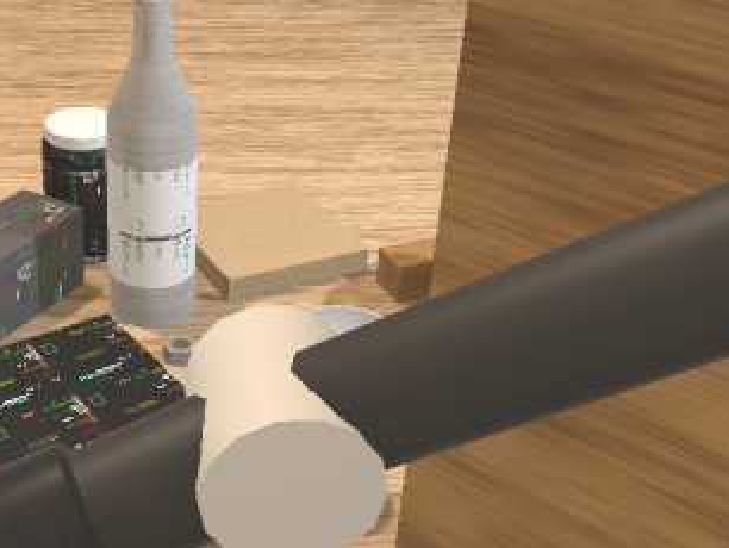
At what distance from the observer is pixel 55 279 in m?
1.032

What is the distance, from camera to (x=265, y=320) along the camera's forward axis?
425 millimetres

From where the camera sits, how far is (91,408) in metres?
0.862

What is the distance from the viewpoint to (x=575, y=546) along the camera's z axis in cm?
60.6

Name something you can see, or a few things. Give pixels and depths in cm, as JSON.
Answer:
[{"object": "bottle", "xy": [151, 170], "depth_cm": 94.8}]

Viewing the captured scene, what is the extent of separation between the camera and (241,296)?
3.527ft

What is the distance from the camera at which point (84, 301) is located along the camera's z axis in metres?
1.050
